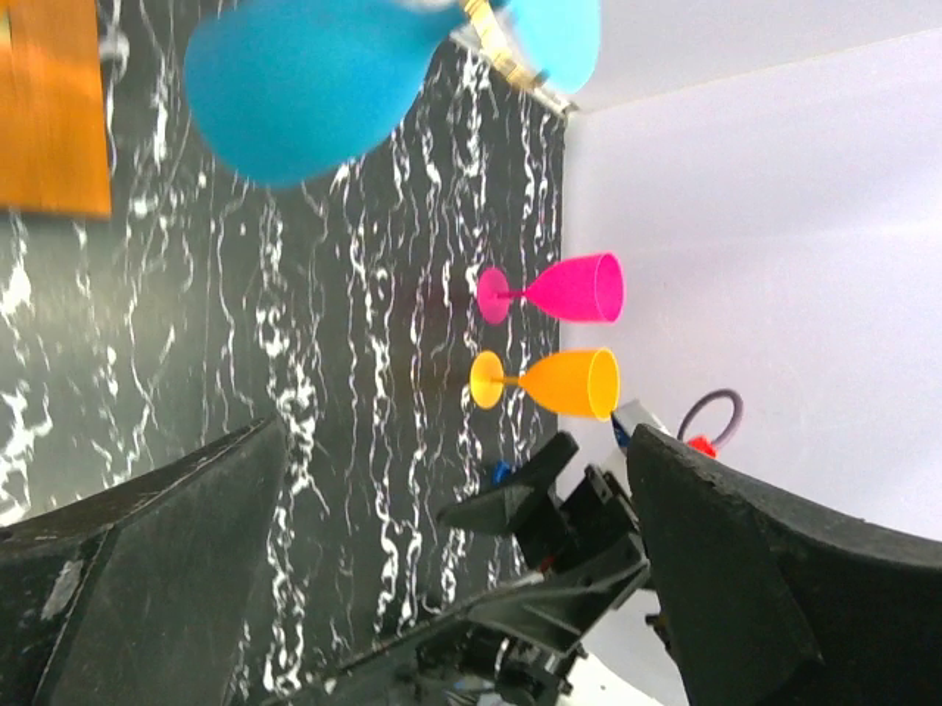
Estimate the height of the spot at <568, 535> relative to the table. Measured up from the table, the spot at <568, 535> is at 9.5 inches.
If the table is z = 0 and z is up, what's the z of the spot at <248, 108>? Relative to the table, the height of the spot at <248, 108> is 8.6 inches.
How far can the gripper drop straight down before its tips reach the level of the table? The tool tip's height over the table is 13.6 inches.
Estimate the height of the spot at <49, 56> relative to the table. Relative to the table, the height of the spot at <49, 56> is 0.8 inches.
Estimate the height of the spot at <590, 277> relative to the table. The spot at <590, 277> is 6.1 inches above the table.
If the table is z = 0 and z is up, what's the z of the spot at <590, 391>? Measured up from the table, the spot at <590, 391> is at 6.1 inches.
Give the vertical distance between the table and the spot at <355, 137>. The spot at <355, 137> is 9.6 inches above the table.
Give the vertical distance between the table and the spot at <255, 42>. Measured up from the table, the spot at <255, 42> is at 9.1 inches.
